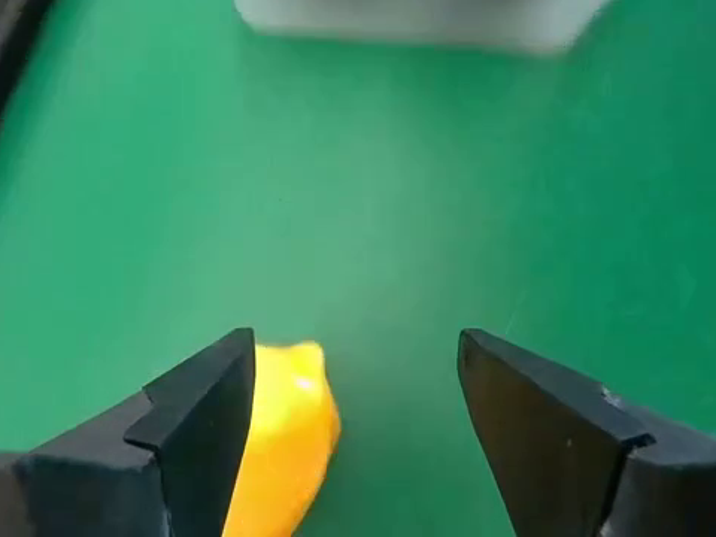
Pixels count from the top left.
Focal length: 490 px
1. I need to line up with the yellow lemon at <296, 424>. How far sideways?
1.7 cm left.
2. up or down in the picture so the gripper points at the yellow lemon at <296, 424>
Down.
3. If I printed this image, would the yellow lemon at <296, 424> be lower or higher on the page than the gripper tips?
Lower.
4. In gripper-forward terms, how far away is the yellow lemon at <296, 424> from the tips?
Approx. 2.0 cm.
